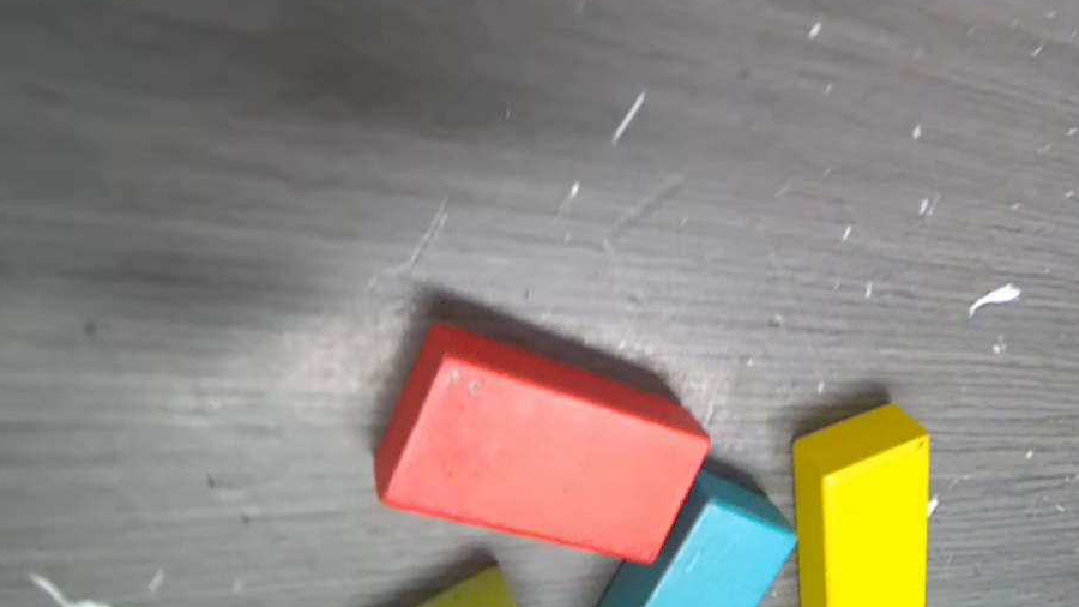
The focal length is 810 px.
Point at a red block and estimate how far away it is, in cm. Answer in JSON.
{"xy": [519, 445], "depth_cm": 14.9}
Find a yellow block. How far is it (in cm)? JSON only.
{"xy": [863, 466], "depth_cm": 18.5}
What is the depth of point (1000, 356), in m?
0.213
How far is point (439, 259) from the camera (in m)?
0.148
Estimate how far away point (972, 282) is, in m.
0.201
